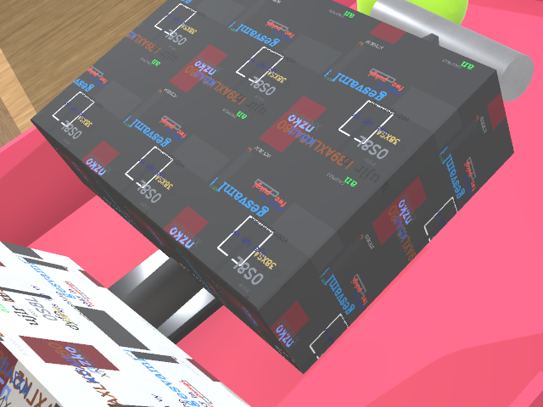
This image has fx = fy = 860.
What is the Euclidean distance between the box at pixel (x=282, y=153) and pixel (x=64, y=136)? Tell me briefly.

14 cm or so.

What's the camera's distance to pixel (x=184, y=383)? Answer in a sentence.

I'd estimate 32 cm.

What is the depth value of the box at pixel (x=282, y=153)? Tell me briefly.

Roughly 41 cm from the viewpoint.

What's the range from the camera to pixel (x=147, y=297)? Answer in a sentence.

I'd estimate 46 cm.

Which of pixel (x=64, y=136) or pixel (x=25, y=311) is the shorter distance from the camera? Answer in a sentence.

It's pixel (x=25, y=311).

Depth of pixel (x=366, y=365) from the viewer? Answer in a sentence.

The depth is 44 cm.

